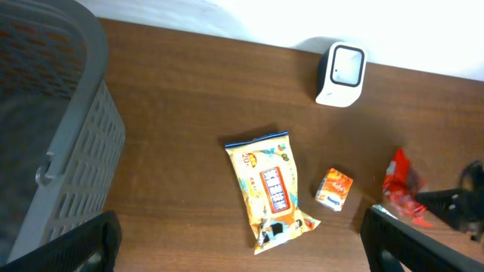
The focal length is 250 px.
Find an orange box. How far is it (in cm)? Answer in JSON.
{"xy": [333, 190], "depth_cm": 51.7}
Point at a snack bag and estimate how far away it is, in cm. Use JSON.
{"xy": [261, 156], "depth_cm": 49.9}
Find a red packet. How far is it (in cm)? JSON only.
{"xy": [404, 183], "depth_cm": 57.5}
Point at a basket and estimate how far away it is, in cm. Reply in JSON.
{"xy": [57, 44], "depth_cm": 30.6}
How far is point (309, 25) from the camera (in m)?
0.547
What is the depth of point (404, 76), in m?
0.661
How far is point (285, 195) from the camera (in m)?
0.468
